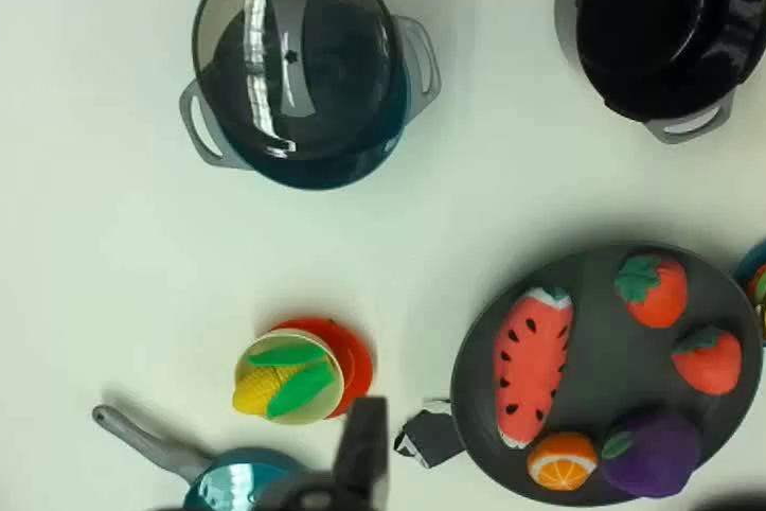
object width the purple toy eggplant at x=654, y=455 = 8 cm
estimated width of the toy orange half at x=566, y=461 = 6 cm
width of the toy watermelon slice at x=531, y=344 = 5 cm
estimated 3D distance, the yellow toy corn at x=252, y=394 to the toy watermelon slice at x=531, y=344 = 21 cm
